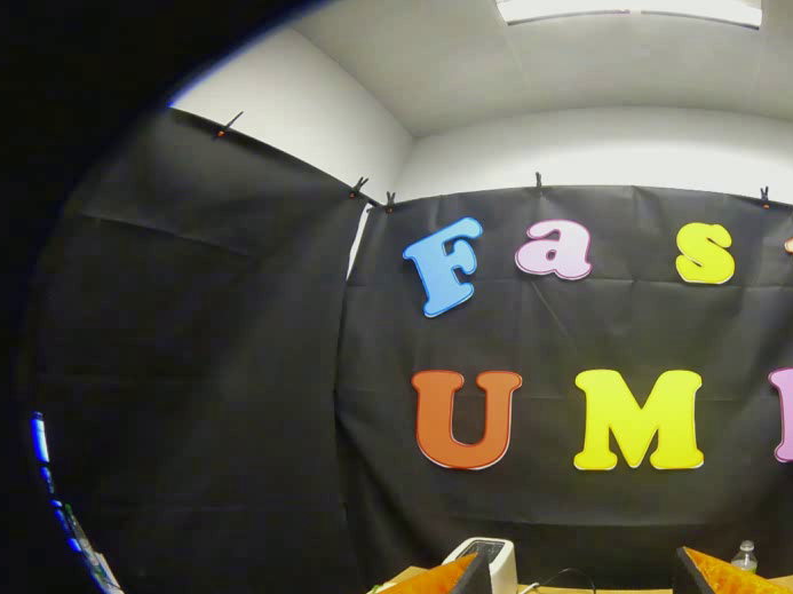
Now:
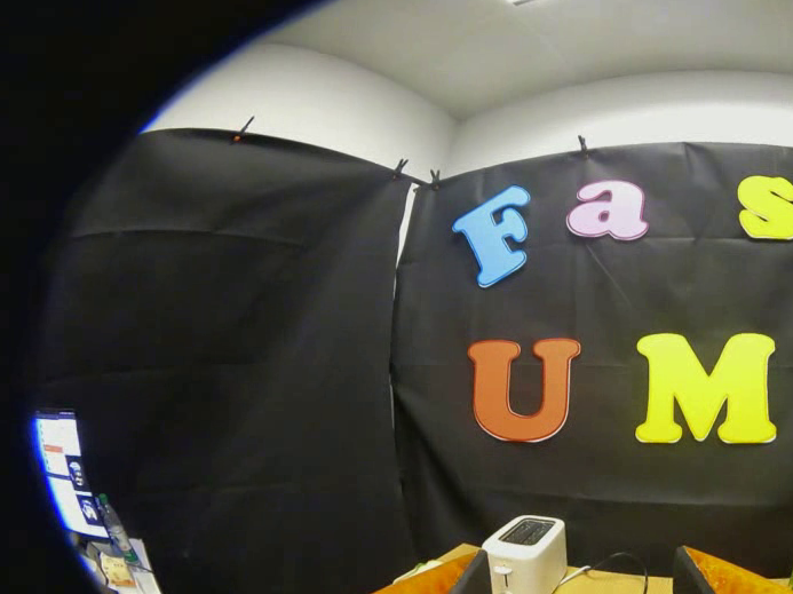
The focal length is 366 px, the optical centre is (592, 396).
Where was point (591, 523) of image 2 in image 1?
[533, 545]
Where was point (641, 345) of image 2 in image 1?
[579, 379]
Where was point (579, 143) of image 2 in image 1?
[535, 179]
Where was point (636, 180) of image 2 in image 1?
[585, 221]
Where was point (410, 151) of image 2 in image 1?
[369, 169]
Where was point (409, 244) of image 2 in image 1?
[357, 267]
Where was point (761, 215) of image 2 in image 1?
[696, 261]
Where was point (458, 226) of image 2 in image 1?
[408, 252]
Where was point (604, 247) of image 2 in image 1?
[549, 285]
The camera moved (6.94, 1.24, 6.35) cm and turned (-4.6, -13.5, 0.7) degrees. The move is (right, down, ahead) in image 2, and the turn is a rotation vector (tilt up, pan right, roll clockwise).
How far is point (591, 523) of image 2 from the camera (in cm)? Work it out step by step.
Match in image 1: (533, 545)
Lens distortion: too large to triangulate
Depth ≈ 86.8 cm
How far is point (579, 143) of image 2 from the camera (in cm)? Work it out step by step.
Match in image 1: (535, 179)
Lens distortion: too large to triangulate
Depth ≈ 90.1 cm
